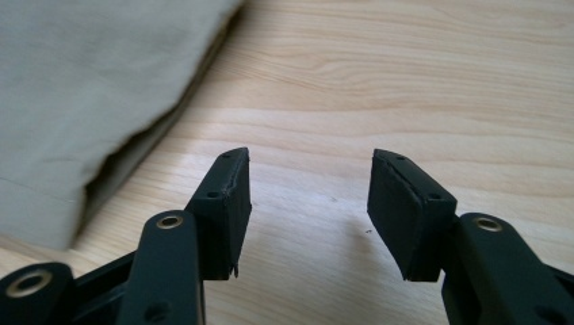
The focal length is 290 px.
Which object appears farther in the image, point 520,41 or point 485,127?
point 520,41

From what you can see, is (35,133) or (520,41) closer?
(35,133)

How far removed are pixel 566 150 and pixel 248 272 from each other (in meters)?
0.153

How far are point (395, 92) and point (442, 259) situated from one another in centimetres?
10.6

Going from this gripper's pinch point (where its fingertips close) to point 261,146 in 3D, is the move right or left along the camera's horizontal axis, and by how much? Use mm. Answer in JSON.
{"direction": "left", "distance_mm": 20}

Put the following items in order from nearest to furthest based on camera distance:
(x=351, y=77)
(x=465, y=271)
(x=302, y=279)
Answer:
(x=465, y=271), (x=302, y=279), (x=351, y=77)

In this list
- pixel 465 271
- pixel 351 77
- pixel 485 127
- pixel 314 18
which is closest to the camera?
pixel 465 271

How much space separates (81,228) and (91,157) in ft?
0.113

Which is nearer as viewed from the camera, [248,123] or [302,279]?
[302,279]

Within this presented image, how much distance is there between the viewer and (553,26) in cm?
18.2

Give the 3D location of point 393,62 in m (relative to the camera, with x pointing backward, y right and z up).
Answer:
(-0.169, 0.062, 0.058)

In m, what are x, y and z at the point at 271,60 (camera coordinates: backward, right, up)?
(-0.174, -0.008, 0.061)

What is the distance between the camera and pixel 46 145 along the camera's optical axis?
143 millimetres

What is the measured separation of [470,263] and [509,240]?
1.1 centimetres

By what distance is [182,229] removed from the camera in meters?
0.067

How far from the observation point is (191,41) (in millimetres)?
183

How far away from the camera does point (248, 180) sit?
100 mm

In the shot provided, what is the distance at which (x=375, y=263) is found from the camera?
4.39 inches

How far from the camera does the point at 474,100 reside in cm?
15.2

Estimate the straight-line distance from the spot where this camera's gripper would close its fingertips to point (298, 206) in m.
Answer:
0.016

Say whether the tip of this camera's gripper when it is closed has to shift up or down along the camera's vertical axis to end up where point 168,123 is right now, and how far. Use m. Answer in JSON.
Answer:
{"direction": "up", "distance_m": 0.029}

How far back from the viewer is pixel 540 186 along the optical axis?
126 millimetres

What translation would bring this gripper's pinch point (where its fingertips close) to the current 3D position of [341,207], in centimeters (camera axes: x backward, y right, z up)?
(-1.1, 1.5, -1.0)

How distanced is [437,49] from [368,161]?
0.307ft

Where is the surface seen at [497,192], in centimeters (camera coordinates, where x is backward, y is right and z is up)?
(-12.5, 9.1, -1.3)

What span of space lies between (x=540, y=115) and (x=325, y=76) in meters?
0.110

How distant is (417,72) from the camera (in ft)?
0.539
